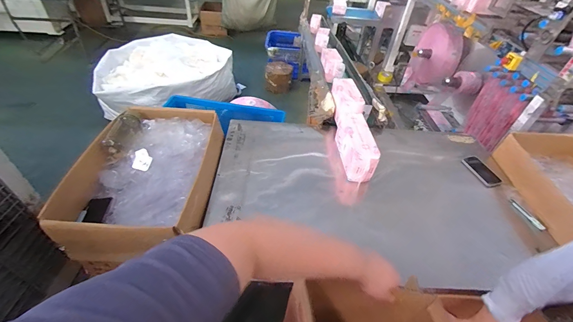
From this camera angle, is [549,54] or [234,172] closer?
[234,172]

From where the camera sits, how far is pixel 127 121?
1086mm

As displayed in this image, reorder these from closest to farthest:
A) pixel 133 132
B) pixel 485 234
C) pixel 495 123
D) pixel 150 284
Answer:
pixel 150 284
pixel 485 234
pixel 133 132
pixel 495 123

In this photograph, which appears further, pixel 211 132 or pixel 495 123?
pixel 495 123

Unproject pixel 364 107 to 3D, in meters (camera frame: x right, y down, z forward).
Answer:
(0.318, -0.219, 1.147)

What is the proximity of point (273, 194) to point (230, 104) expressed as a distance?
4.153 feet

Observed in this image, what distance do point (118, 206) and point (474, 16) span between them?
2.49 metres

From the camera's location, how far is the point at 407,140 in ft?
4.34

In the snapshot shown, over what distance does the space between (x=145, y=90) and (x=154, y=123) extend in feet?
4.47

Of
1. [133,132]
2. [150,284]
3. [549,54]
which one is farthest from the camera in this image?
[549,54]

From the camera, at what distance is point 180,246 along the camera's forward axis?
12.49 inches

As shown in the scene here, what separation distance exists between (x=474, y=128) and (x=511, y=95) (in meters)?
0.37

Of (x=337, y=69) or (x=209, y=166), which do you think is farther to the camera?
(x=337, y=69)

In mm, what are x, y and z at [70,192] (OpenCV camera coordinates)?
(-649, 95, 844)

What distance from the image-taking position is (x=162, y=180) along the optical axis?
39.61 inches

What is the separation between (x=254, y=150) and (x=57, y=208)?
2.149ft

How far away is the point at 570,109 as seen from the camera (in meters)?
1.48

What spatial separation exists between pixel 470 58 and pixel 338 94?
71.68 inches

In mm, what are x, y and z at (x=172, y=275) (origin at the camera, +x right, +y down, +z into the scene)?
(-114, 115, 281)

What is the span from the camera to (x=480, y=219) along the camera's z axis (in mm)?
1022

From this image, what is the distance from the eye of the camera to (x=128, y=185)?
100.9 centimetres

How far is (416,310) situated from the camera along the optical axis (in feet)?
1.81

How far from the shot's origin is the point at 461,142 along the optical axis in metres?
1.31
